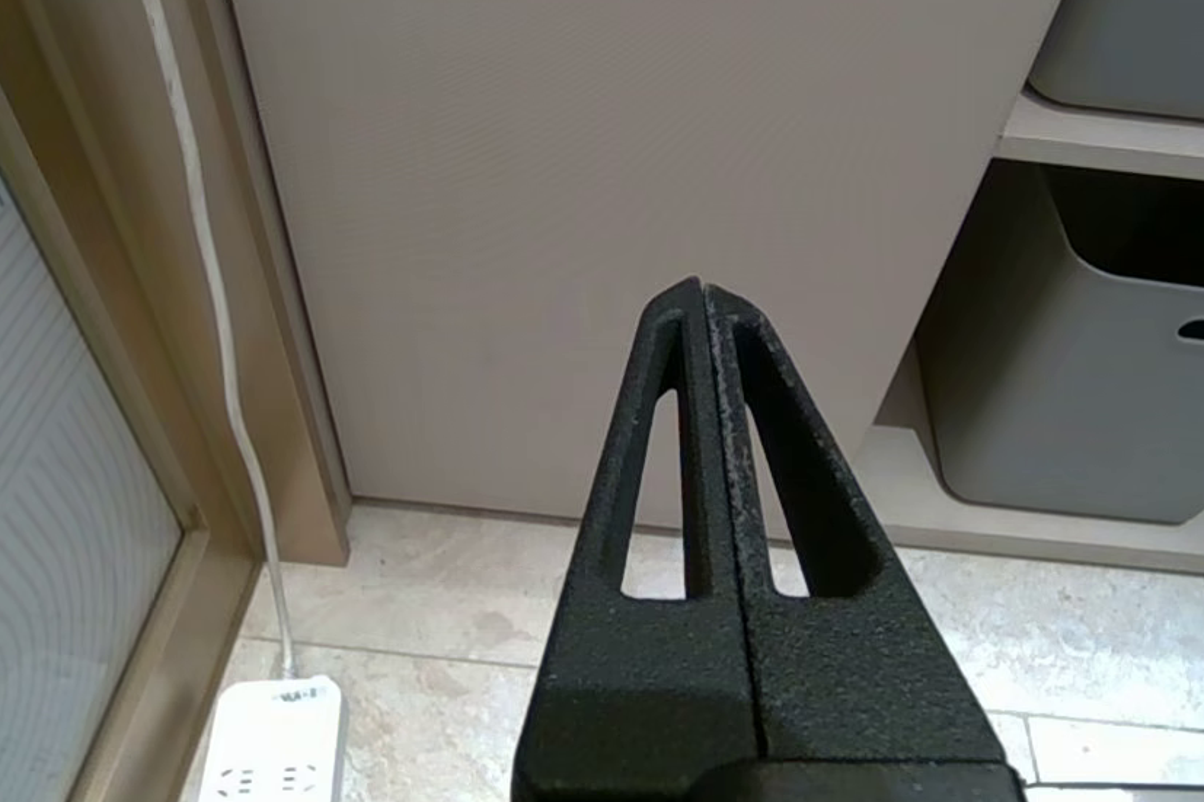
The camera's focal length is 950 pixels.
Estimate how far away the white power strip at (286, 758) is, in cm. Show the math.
Real span ≈ 9.8 cm
Endpoints: (207, 757), (340, 759)
Span in pixels = sqrt((340 - 207)^2 + (759 - 757)^2) = 133 px
Distance = focal length * real span / span in pixels = 950 * 9.8 / 133 = 70.0 cm
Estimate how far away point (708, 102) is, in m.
0.517
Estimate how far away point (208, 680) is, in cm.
74.6
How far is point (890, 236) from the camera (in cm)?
57.4
